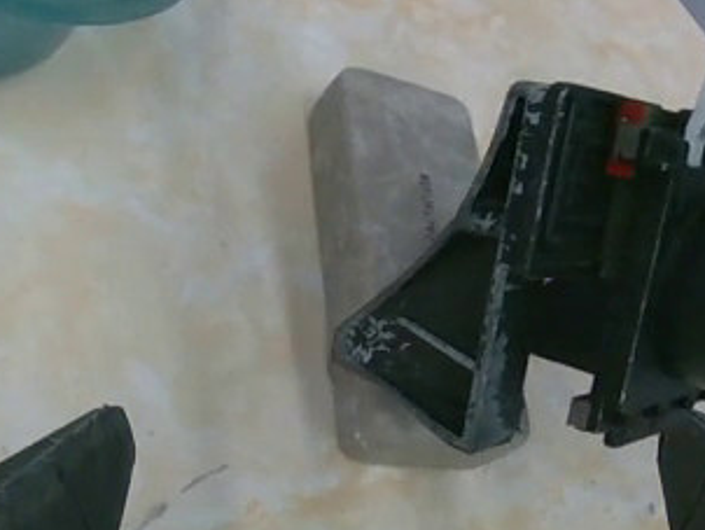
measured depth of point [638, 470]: 15.8 in
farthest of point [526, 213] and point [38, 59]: point [38, 59]
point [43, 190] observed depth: 12.5 in
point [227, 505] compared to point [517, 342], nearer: point [517, 342]
